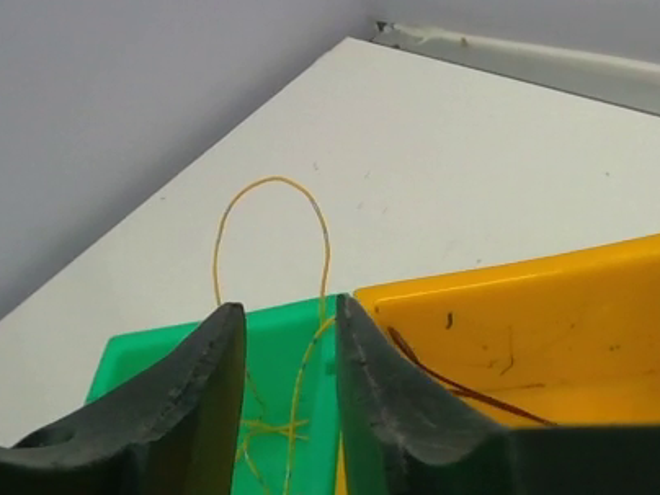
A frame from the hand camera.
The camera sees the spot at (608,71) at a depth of 411 millimetres.
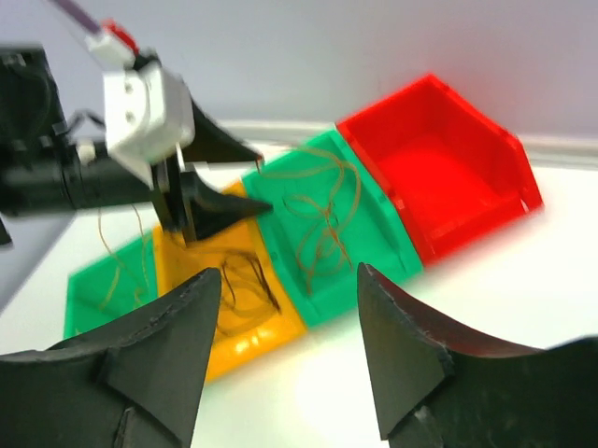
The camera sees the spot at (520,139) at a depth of 406 millimetres.
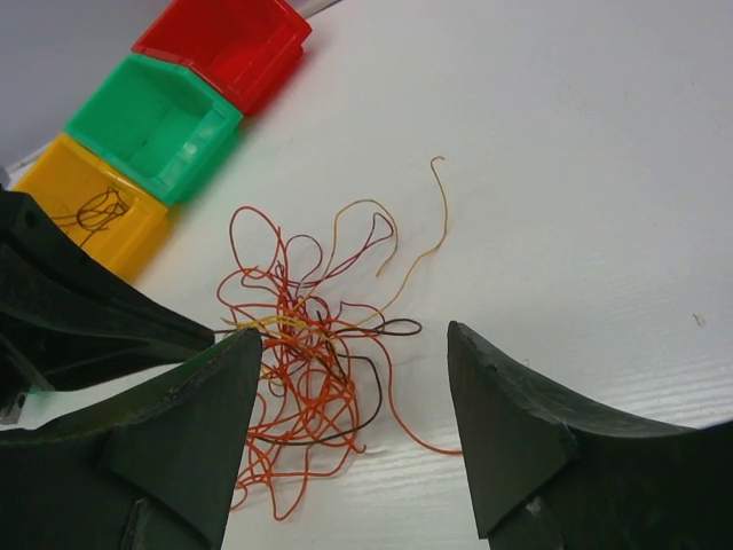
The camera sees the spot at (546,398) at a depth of 85 millimetres.
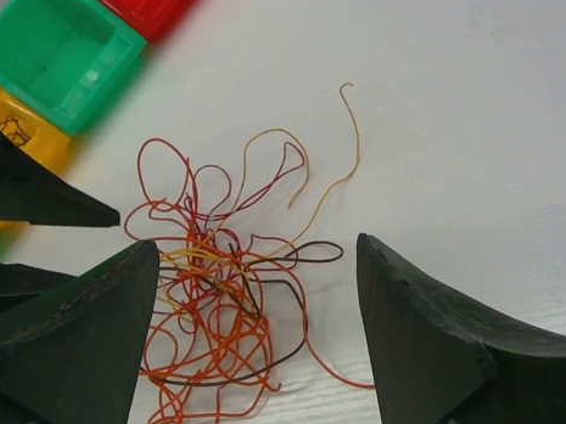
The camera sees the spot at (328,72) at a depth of 386 millimetres.
